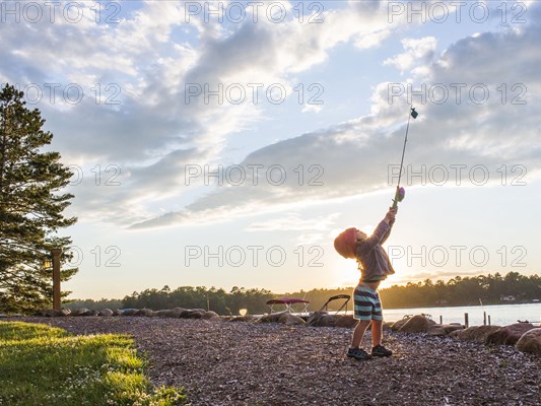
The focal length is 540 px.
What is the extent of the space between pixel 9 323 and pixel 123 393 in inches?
681

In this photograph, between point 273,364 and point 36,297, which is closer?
point 273,364

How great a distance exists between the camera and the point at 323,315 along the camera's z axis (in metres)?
15.9

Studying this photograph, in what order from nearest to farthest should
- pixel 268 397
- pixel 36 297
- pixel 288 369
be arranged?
pixel 268 397, pixel 288 369, pixel 36 297

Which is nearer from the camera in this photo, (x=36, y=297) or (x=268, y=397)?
(x=268, y=397)

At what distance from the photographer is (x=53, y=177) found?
3291 cm

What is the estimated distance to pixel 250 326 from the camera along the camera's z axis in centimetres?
1584

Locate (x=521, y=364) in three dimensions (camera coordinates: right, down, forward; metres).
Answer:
(3.52, 2.27, 7.45)

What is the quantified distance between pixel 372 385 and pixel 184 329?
8965mm

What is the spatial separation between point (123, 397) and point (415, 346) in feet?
17.0

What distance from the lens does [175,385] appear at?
7611mm

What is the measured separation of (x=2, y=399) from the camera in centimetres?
772

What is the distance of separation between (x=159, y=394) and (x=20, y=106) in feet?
101

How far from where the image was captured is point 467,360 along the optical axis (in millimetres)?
7846

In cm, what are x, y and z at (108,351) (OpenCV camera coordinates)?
(-313, 287, 1044)

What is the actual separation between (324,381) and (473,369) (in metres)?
2.08

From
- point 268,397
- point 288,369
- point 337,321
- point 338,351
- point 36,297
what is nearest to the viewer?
point 268,397

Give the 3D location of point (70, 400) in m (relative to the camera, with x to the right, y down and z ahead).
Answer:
(-2.68, 2.65, 7.27)

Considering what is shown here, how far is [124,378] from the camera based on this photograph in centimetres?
782

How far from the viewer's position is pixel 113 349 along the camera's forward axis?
35.0 feet

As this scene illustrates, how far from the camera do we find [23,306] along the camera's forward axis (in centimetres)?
3308

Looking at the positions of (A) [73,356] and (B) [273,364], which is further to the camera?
(A) [73,356]

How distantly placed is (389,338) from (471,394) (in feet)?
16.9
